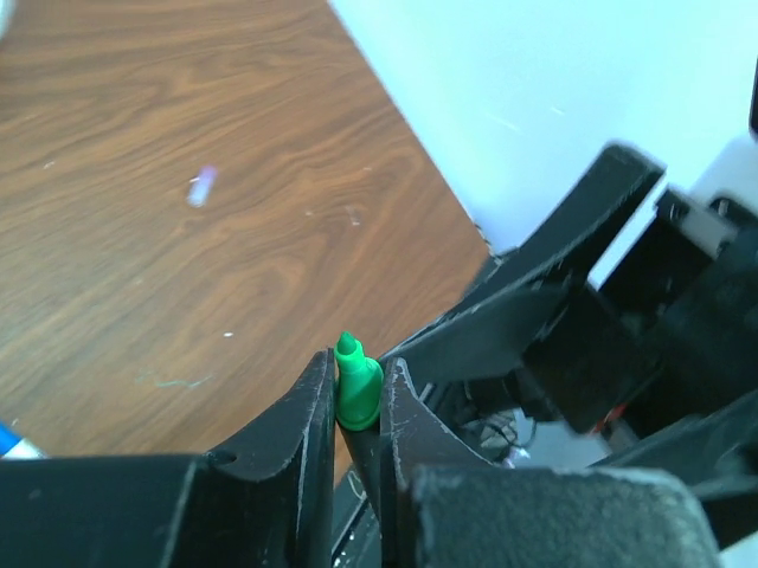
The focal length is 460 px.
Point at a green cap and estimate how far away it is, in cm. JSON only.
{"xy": [359, 387], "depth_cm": 13.3}
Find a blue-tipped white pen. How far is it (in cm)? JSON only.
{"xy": [21, 449], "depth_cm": 25.9}
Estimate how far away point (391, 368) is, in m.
0.13
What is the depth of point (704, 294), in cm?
14.3
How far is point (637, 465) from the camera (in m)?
0.12
